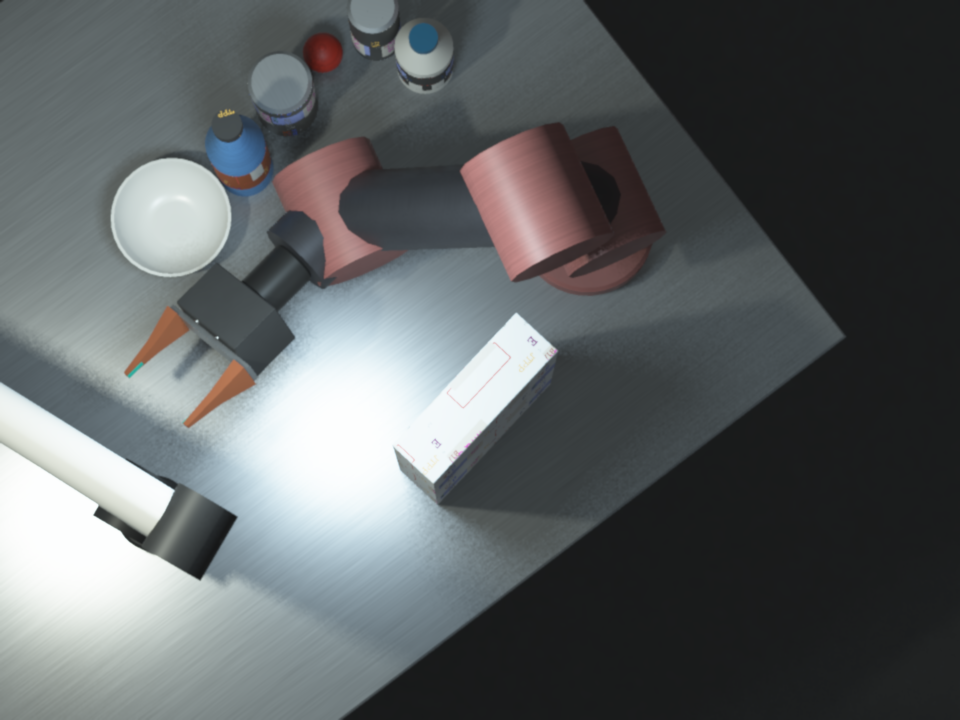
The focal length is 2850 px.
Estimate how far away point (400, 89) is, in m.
3.044
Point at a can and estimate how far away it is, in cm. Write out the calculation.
Pixel: (374, 27)
Endpoints: (350, 30), (399, 30)
Span in the image = 399 - 350 = 49 px
Physical span: about 5.3 cm
Distance = focal length * physical span / span in the image = 2850 * 5.3 / 49 = 308.3 cm
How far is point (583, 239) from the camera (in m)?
2.653
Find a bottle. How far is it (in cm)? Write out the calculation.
Pixel: (424, 55)
Endpoints: (396, 56), (453, 56)
Span in the image = 453 - 396 = 57 px
Physical span: about 5.9 cm
Distance = focal length * physical span / span in the image = 2850 * 5.9 / 57 = 295.0 cm
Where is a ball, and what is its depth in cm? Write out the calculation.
Pixel: (322, 52)
Endpoints: (323, 32), (323, 72)
Span in the image = 72 - 32 = 40 px
Physical span: about 4.2 cm
Distance = focal length * physical span / span in the image = 2850 * 4.2 / 40 = 299.2 cm
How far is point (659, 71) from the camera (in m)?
3.716
